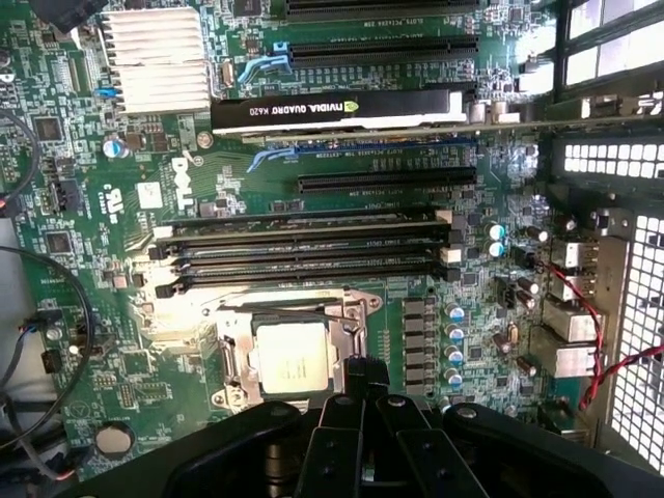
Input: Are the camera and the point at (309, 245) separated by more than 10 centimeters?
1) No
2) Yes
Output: 2) Yes
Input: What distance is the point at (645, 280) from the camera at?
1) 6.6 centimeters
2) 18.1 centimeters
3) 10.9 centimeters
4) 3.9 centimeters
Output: 2) 18.1 centimeters
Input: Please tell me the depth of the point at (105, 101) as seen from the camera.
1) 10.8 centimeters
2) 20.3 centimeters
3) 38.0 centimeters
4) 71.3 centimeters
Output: 2) 20.3 centimeters
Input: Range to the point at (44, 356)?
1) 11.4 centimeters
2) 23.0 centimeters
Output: 2) 23.0 centimeters
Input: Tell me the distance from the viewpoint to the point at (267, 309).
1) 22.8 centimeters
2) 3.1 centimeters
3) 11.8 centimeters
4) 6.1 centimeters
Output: 1) 22.8 centimeters
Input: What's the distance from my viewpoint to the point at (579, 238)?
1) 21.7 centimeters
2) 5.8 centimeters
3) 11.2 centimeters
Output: 1) 21.7 centimeters
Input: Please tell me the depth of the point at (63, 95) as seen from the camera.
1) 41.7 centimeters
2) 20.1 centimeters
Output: 2) 20.1 centimeters
